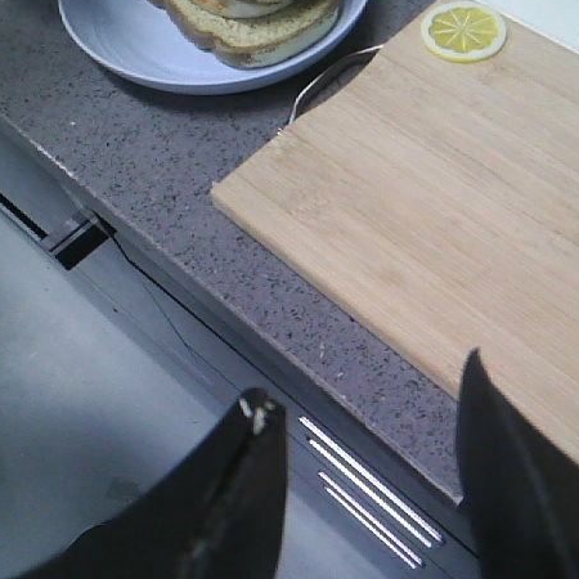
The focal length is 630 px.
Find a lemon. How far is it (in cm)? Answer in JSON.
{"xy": [466, 32], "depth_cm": 43.3}
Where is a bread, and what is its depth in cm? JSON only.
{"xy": [265, 40], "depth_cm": 43.1}
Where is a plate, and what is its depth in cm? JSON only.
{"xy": [129, 34], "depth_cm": 46.4}
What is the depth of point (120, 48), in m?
0.453
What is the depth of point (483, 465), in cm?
9.5
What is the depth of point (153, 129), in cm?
42.3
